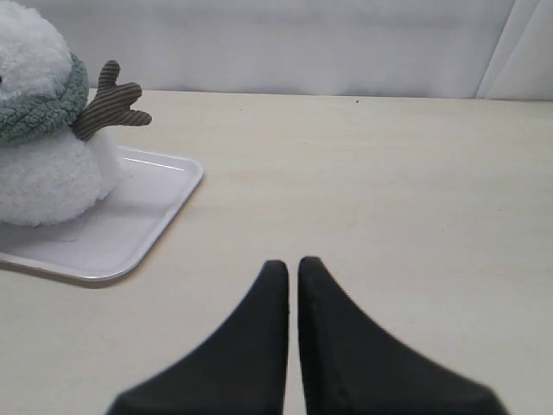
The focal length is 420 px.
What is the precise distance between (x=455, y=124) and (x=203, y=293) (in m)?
0.455

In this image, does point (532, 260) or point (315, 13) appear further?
point (315, 13)

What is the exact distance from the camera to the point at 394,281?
363 mm

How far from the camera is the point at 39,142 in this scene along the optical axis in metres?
0.337

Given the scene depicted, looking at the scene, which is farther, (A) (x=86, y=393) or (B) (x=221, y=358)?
(A) (x=86, y=393)

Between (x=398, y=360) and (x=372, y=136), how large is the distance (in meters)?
0.531

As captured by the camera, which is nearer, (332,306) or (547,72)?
(332,306)

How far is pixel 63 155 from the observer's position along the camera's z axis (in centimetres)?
35.4

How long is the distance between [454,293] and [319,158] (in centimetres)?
22.9

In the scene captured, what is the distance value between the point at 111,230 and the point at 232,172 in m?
0.149

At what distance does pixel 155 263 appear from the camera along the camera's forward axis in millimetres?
367

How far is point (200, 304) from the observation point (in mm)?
333

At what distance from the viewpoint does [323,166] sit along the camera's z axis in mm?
509

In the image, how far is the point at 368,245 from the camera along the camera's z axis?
0.398 meters

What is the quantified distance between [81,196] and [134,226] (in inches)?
2.10

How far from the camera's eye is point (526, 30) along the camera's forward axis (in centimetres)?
62.7

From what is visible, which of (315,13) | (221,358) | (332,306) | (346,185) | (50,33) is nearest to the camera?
(221,358)

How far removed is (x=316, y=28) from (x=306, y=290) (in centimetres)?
59.4

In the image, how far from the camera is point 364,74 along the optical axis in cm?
66.9

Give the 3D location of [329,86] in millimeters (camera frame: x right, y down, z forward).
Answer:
(86, -167, 680)

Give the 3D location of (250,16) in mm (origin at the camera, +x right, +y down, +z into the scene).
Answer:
(-37, -252, 619)

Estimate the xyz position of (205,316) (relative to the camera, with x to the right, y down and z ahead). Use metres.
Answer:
(-0.054, 0.095, 0.325)

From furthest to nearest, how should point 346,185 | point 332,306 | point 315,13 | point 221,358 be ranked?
point 315,13
point 346,185
point 332,306
point 221,358
